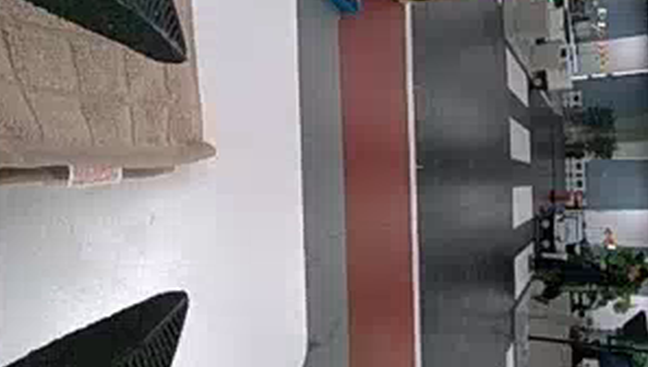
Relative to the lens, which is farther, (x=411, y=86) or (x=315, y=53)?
(x=411, y=86)

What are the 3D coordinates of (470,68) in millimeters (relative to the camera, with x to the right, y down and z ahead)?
(1381, -1081, 4328)

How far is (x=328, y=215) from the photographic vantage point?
2054 millimetres

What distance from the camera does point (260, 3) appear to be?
0.389 metres

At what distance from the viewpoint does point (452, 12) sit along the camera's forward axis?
388.6cm

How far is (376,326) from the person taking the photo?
2.454 metres

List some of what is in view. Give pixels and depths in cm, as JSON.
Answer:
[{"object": "towel", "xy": [88, 90], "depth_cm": 25.6}]

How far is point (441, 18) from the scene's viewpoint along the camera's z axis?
3.596 meters

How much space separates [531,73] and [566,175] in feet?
22.562

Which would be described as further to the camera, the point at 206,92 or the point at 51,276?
the point at 206,92

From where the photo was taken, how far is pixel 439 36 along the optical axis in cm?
355.0

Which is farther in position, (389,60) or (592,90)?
(592,90)

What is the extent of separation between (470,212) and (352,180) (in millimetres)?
2277

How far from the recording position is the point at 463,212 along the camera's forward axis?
3.997 meters

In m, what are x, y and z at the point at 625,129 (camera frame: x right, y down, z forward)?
(8.636, -1.534, 12.712)

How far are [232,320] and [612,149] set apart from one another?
15.105m

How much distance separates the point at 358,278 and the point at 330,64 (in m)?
1.018

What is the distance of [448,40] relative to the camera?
3738 mm
